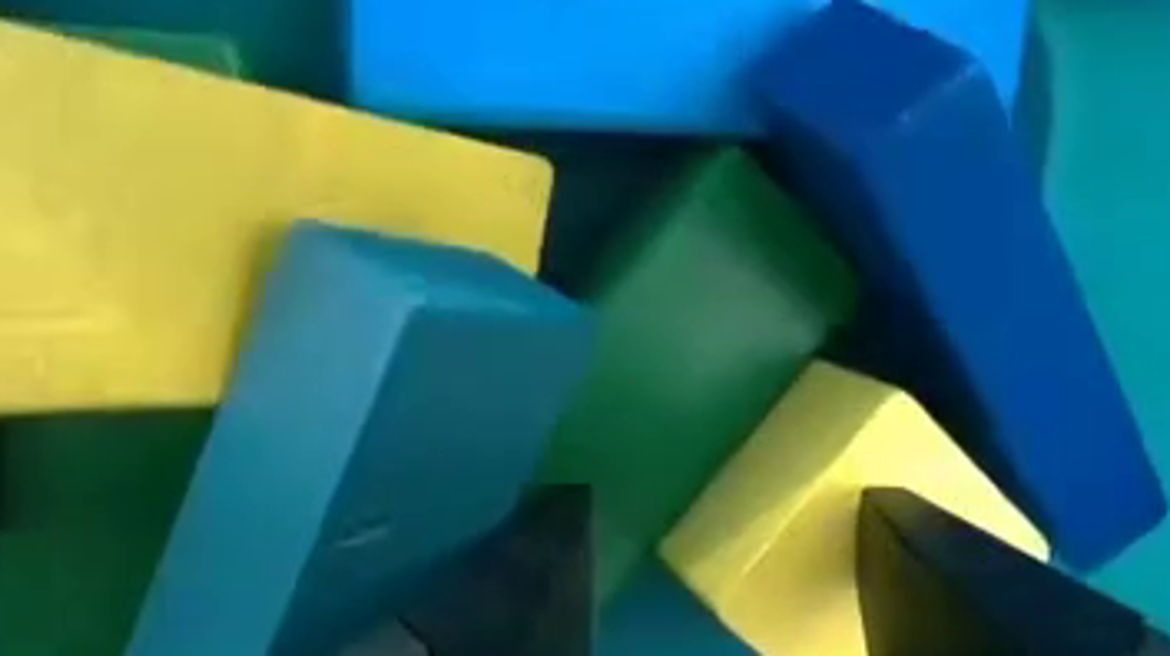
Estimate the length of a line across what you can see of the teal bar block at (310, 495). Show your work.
Real span: about 2.1 cm
Edge pixels: (202, 455), (457, 549)
Span in the image = sqrt((457 - 202)^2 + (549 - 455)^2) = 272 px
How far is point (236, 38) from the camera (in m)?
0.108
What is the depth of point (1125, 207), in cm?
13.7
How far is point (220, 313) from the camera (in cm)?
7.9
